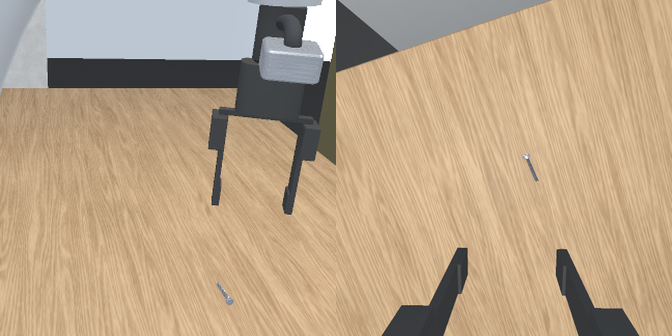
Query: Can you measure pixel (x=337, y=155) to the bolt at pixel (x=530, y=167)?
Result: That's roughly 20.8 centimeters.
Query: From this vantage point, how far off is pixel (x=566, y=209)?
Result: Looks like 24.3 centimeters.
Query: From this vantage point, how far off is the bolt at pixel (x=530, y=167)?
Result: It's about 23.3 centimeters away.
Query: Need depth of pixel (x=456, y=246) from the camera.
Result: I'd say 25.0 centimeters.
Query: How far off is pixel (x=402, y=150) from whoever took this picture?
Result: It's roughly 23.9 centimeters from the lens.
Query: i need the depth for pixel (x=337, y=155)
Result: About 24.1 centimeters from the camera.
